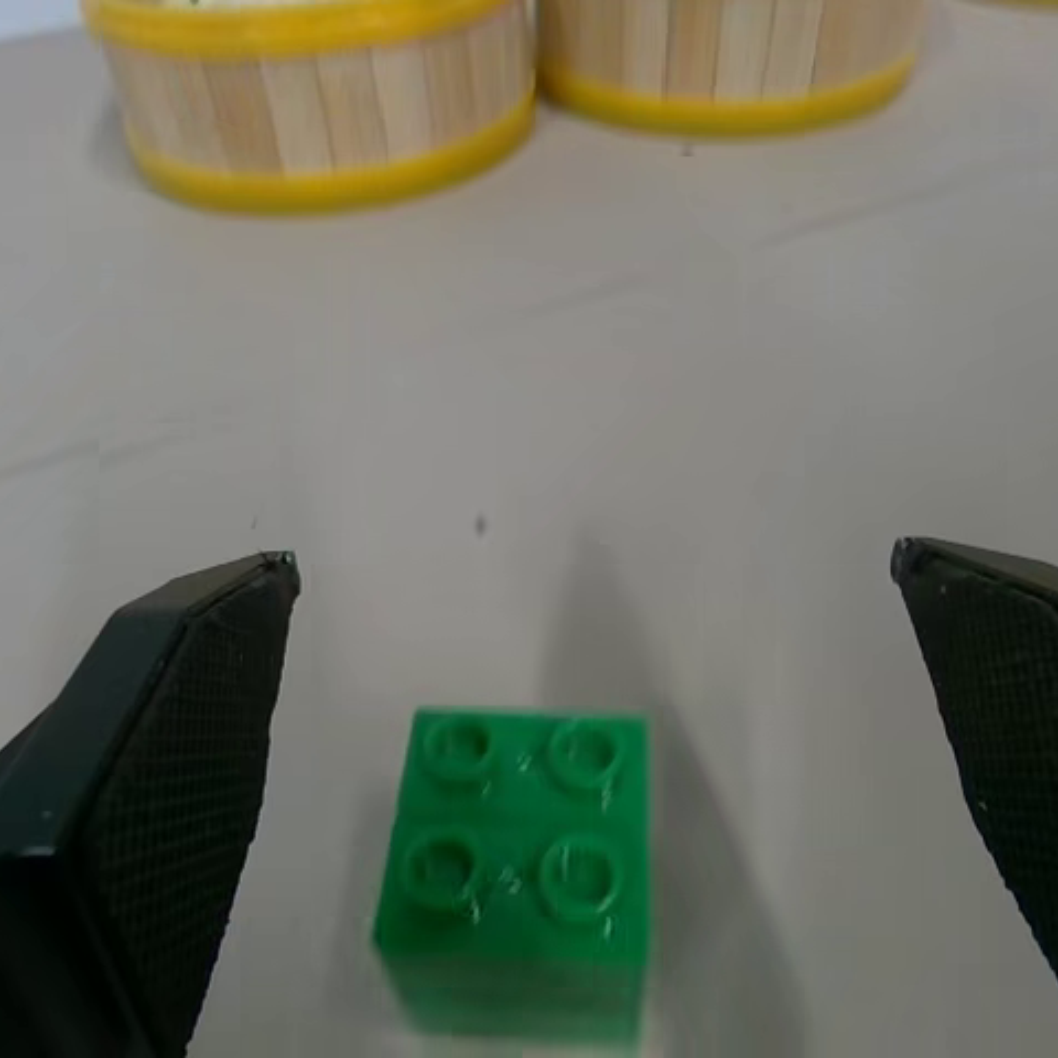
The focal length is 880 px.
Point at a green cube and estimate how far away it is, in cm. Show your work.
Location: (514, 893)
Edges: (387, 869), (649, 881)
Size in the image = √((649 − 387)² + (881 − 869)²) = 262 px
True size ≈ 3.2 cm
Distance = focal length × true size / size in the image = 880 × 3.2 / 262 = 10.7 cm
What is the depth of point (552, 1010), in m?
0.116
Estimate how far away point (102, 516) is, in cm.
20.7
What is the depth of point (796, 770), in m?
0.146
